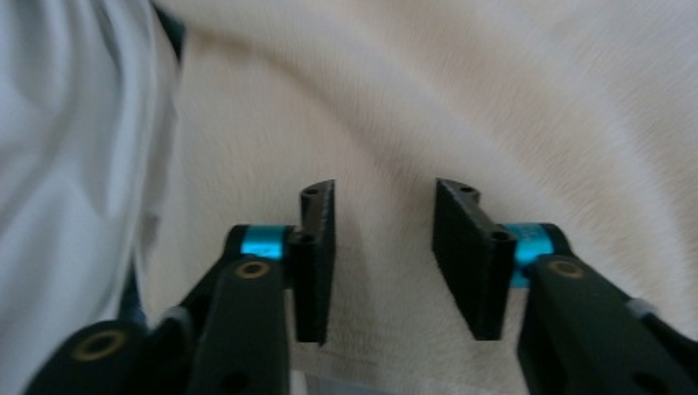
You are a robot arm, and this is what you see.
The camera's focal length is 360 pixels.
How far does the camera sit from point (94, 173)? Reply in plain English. The range from the camera to point (94, 173) is 178 millimeters.
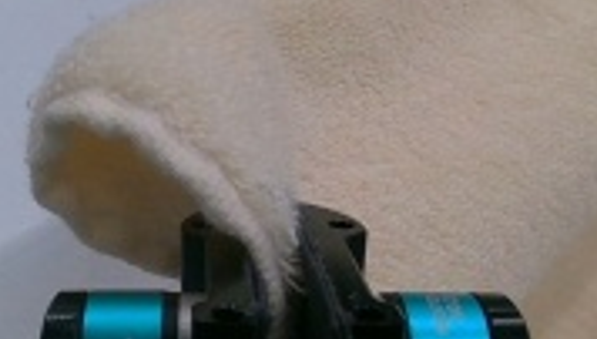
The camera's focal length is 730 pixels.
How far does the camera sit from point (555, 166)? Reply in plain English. The range from the camera to point (555, 166) is 179 millimeters.
